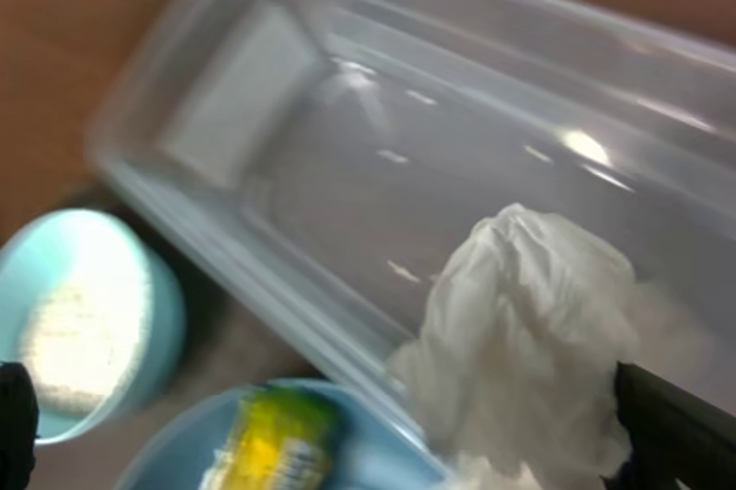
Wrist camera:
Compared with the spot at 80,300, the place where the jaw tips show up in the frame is lower.
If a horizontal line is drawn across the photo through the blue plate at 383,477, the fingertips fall above it.
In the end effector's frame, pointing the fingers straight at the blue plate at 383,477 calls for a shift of 3.5 centimeters to the right and 13.5 centimeters down.
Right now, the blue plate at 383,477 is 17.1 centimeters from the gripper tips.
